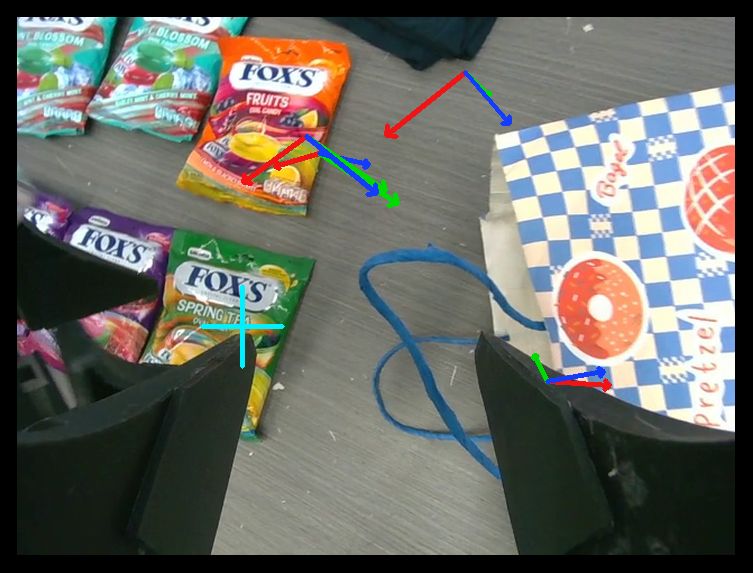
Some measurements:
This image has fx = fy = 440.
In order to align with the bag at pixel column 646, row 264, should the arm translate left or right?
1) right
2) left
1) right
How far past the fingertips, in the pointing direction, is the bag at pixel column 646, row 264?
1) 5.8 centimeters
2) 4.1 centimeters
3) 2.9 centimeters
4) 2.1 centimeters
1) 5.8 centimeters
